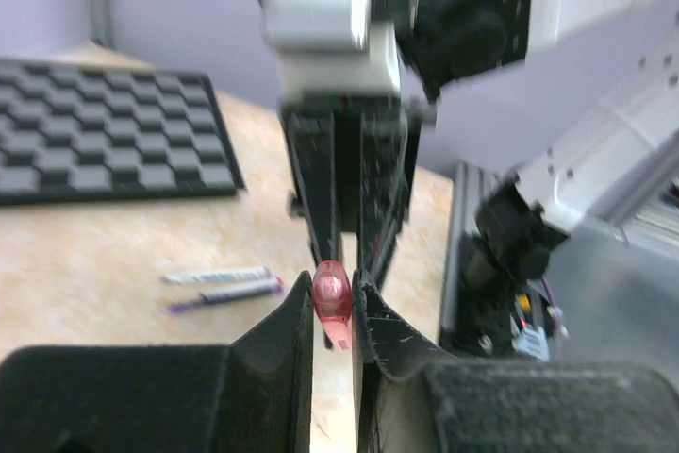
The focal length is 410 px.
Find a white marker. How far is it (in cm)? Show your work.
Position in the image: (216, 276)
Edges: (162, 279), (270, 272)
Apparent size = √((270 - 162)² + (279 - 272)²) = 108 px
Actual size ≈ 11.2 cm
Distance from the camera = focal length · actual size / apparent size = 410 · 11.2 / 108 = 42.5 cm
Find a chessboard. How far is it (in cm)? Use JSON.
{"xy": [77, 132], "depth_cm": 51.9}
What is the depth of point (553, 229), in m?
0.40
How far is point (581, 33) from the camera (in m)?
0.58
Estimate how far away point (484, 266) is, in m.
0.47
